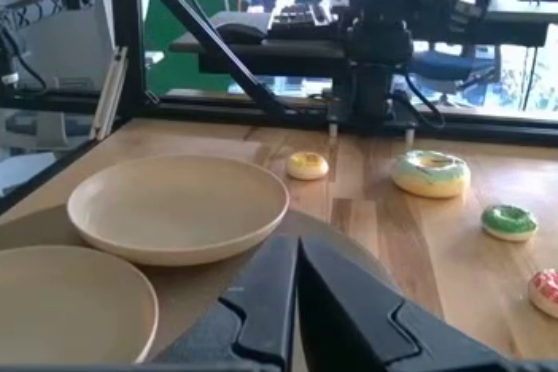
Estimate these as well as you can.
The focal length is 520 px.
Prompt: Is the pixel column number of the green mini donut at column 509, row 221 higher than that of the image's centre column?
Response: yes

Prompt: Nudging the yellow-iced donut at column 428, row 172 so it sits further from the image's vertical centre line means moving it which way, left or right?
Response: right

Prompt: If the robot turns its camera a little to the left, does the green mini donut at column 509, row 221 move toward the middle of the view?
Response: no

